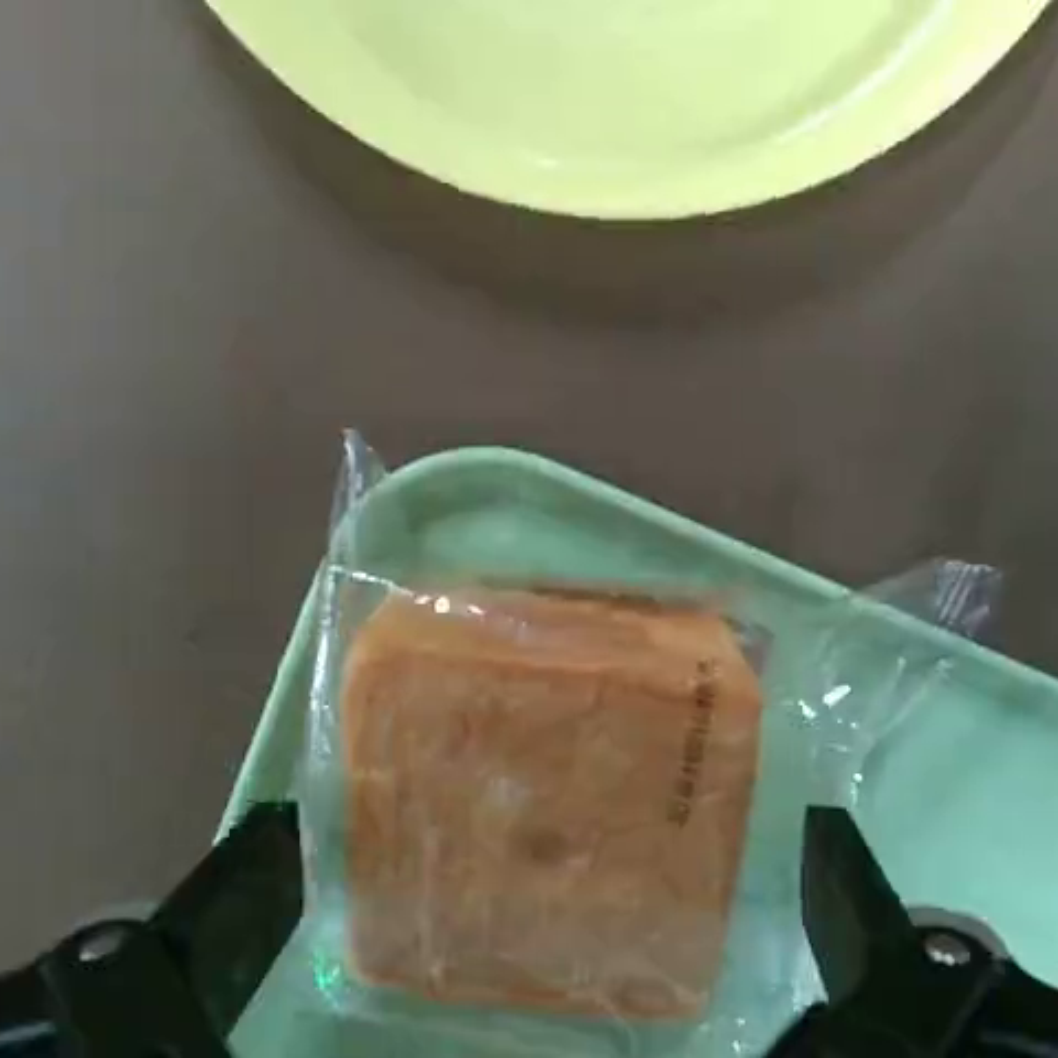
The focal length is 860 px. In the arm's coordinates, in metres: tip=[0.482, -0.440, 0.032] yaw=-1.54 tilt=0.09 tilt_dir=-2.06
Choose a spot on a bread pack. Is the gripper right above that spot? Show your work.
Bread pack: at (534, 805)
Where the gripper would land: (558, 818)
Error right in the image ≈ -0.004 m
Error up in the image ≈ 0.007 m
Image right, in the arm's axes = (cos(yaw), sin(yaw)) = (cos(-1.54), sin(-1.54)) = (0.031, -1.000)
Image up, in the arm's axes = (-sin(yaw), cos(yaw)) = (1.000, 0.031)
Move = error right × image right + error up × image up = -0.004 × (0.031, -1.000) + 0.007 × (1.000, 0.031) = (0.007, 0.004) m
New position = tip + move = (0.482, -0.440) + (0.007, 0.004) = (0.489, -0.436) m
Length of the move = √(0.007² + 0.004²) = 0.008 m
Lined up (within 0.02 m)? 0.008 < 0.02, so yes
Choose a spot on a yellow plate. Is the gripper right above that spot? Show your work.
Yellow plate: at (644, 87)
Where the gripper would land: (558, 818)
Error right in the image ≈ 0.019 m
Error up in the image ≈ 0.133 m
Image right, in the arm's axes = (cos(yaw), sin(yaw)) = (cos(-1.54), sin(-1.54)) = (0.031, -1.000)
Image up, in the arm's axes = (-sin(yaw), cos(yaw)) = (1.000, 0.031)
Move = error right × image right + error up × image up = 0.019 × (0.031, -1.000) + 0.133 × (1.000, 0.031) = (0.134, -0.015) m
New position = tip + move = (0.482, -0.440) + (0.134, -0.015) = (0.616, -0.455) m
Length of the move = √(0.134² + (-0.015)²) = 0.135 m
Lined up (within 0.02 m)? 0.135 ≥ 0.02, so no
